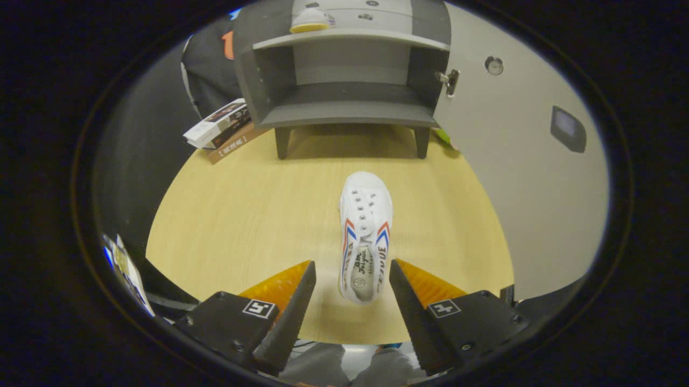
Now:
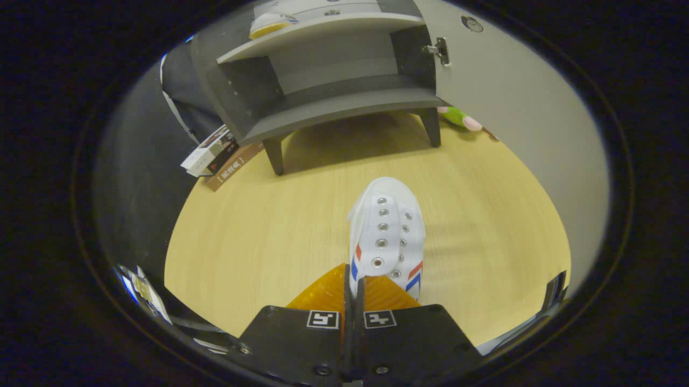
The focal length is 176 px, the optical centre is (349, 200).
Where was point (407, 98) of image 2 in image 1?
[408, 116]
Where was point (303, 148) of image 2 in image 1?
[307, 139]
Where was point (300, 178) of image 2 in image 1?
[301, 165]
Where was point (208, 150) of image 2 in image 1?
[215, 125]
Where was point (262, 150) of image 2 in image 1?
[268, 133]
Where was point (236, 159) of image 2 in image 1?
[239, 137]
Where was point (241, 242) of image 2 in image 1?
[241, 214]
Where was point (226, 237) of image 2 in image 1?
[225, 209]
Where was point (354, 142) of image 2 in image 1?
[353, 142]
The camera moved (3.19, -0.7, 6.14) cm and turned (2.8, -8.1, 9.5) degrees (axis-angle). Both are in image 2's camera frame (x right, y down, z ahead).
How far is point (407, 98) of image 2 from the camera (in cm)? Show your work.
In image 1: (408, 116)
Lens distortion: too large to triangulate
Depth ≈ 22.3 cm
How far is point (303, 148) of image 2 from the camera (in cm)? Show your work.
In image 1: (307, 139)
Lens distortion: too large to triangulate
Depth ≈ 40.8 cm
